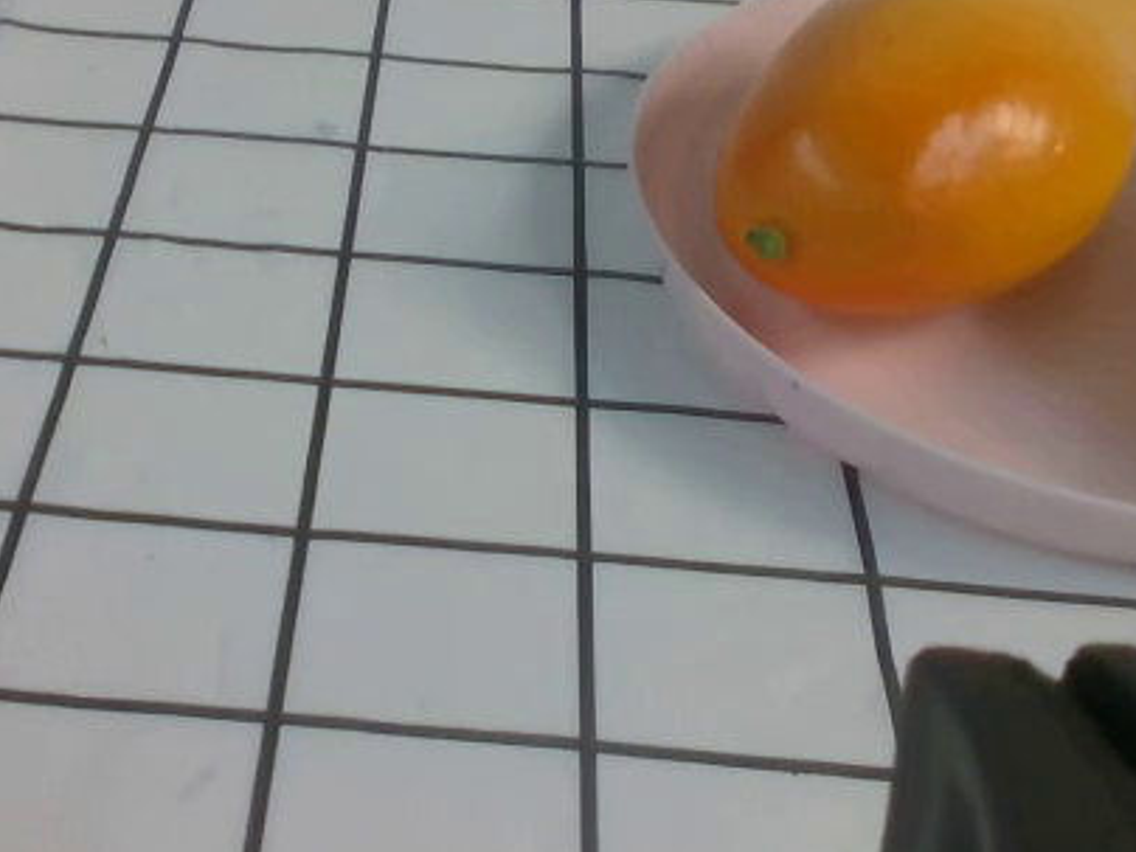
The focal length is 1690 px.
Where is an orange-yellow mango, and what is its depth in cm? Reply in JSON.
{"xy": [951, 127], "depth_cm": 29.4}
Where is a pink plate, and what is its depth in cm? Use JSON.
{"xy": [965, 462], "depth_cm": 27.8}
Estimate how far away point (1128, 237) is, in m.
0.355
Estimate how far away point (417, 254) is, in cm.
34.9
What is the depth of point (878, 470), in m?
0.295
